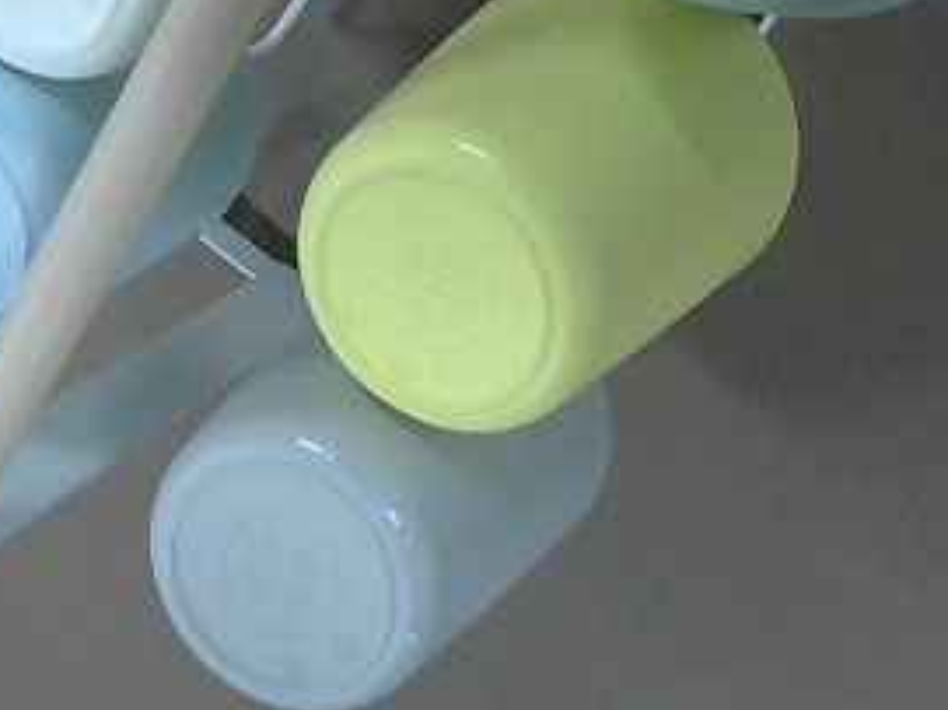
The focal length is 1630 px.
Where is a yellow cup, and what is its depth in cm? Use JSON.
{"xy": [582, 166], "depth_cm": 26.3}
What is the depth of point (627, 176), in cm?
26.9
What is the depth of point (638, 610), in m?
0.444
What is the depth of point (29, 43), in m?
0.287
